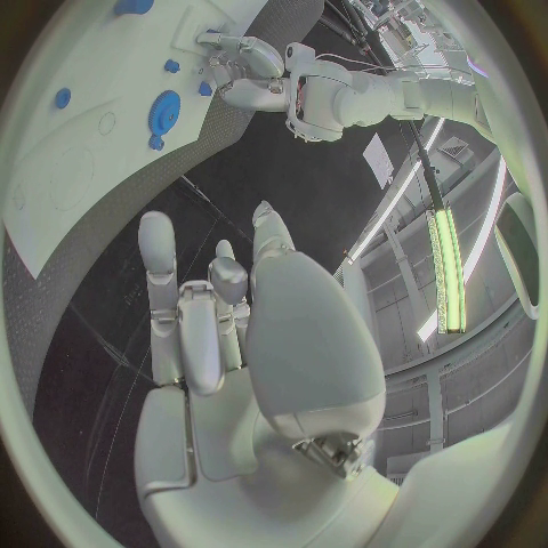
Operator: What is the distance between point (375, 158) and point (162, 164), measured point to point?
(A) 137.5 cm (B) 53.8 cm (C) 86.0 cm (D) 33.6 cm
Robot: A
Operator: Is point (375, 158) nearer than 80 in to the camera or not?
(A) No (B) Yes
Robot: B
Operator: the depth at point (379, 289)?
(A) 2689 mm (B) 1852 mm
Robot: A
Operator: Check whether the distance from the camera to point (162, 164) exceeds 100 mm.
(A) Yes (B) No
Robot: A
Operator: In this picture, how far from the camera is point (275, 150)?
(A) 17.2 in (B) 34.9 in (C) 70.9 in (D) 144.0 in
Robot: B
